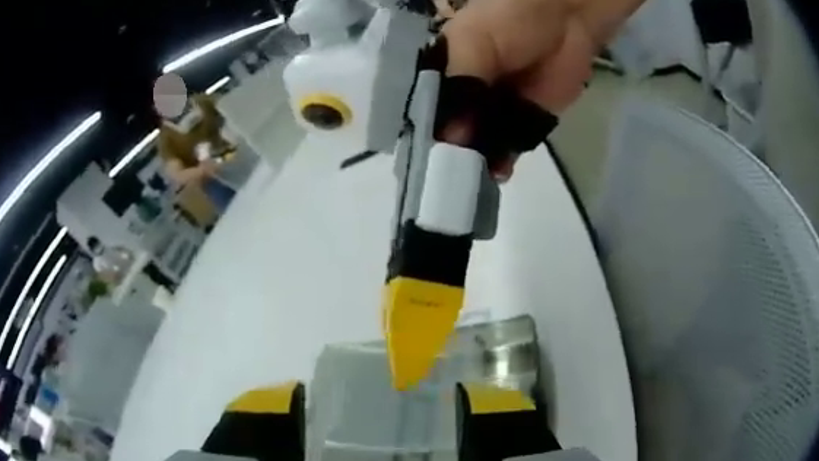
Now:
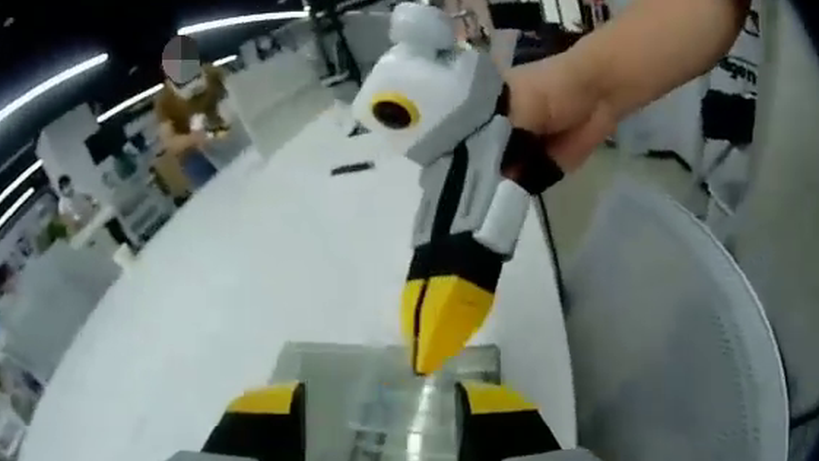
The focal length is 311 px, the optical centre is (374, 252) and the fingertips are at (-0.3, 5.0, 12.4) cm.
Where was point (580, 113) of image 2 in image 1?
[544, 38]
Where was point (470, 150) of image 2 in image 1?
[414, 123]
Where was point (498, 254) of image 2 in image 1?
[457, 236]
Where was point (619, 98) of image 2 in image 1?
[592, 12]
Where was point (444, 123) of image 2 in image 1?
[375, 106]
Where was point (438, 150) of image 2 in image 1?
[393, 133]
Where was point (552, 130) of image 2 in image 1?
[512, 68]
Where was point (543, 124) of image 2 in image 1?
[496, 64]
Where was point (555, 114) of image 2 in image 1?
[504, 49]
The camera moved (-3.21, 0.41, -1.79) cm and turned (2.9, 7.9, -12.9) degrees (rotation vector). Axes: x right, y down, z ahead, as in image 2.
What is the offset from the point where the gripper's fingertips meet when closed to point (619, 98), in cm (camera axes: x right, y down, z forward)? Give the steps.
In image 1: (592, 12)
Lens distortion: too large to triangulate
Estimated depth ≈ 14.2 cm
Right of the camera ≈ 16.8 cm
Down from the camera ≈ -10.5 cm
From the fingertips = (right, down, depth) − fingertips = (16.8, -10.5, 14.2) − (-0.3, 5.0, 12.4) = (17.1, -15.5, 1.8) cm
Between the fingers? no
